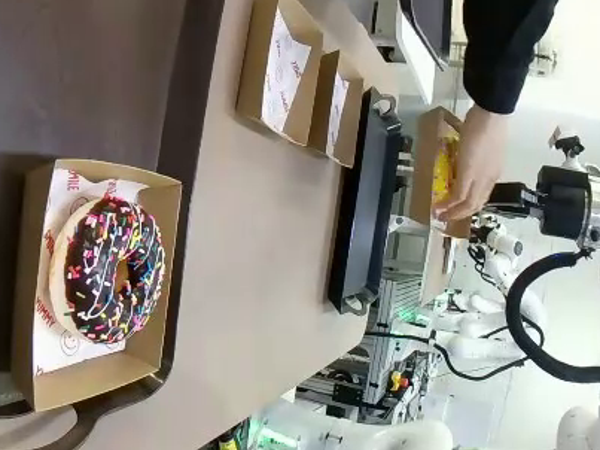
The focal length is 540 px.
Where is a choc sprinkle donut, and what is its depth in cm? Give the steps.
Position in the image: (109, 233)
Edges: (88, 338), (127, 201)
Span in the image = sqrt((127 - 88)**2 + (338 - 201)**2) = 142 px
Real span ~ 8.9 cm
Depth = focal length * real span / span in the image = 540 * 8.9 / 142 = 33.8 cm
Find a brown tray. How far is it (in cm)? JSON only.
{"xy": [9, 51], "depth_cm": 24.9}
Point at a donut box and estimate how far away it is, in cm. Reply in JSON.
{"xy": [66, 361], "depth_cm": 33.9}
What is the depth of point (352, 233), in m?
0.880
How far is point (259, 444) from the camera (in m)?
1.083
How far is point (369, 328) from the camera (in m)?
2.566
